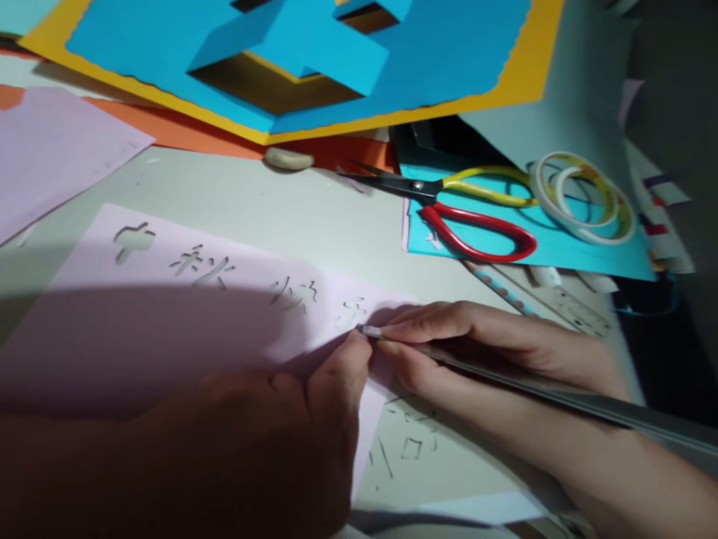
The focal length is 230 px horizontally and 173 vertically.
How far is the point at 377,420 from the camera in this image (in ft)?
0.487

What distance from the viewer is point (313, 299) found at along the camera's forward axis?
14.9 cm

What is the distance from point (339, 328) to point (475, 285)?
119 mm

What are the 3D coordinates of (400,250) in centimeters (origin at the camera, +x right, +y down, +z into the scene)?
(2.9, -1.9, 18.7)

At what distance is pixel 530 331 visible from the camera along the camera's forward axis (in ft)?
0.390

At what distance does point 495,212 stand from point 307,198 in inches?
5.95

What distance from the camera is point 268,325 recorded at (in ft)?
0.437

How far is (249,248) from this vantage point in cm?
13.5

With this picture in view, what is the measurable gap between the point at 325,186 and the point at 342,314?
0.405ft

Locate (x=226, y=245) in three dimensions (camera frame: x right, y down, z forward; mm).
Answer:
(-81, -20, 129)

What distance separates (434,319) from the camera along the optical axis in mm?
129

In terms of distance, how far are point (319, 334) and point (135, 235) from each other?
0.139m

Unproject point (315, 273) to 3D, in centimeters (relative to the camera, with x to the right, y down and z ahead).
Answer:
(-2.9, 0.4, 15.2)

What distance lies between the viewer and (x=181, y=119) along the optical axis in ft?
0.452

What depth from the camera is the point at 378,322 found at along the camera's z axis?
0.164 m

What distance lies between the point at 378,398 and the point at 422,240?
0.146 metres

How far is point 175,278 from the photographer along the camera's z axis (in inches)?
4.52
